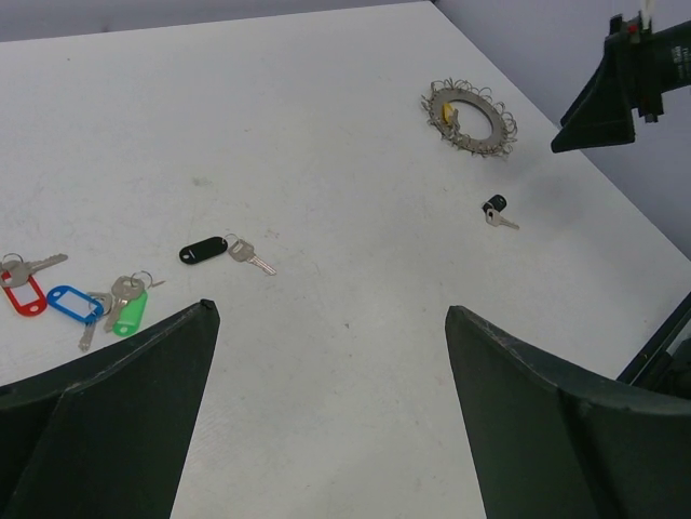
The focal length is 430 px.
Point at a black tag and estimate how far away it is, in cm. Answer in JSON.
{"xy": [212, 248], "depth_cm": 42.3}
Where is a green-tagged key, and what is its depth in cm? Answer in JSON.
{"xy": [127, 323], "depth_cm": 36.6}
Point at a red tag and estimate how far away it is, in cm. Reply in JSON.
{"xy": [37, 303], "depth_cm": 35.2}
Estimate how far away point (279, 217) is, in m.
0.471
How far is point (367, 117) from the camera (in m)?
0.603
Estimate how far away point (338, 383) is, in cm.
39.8
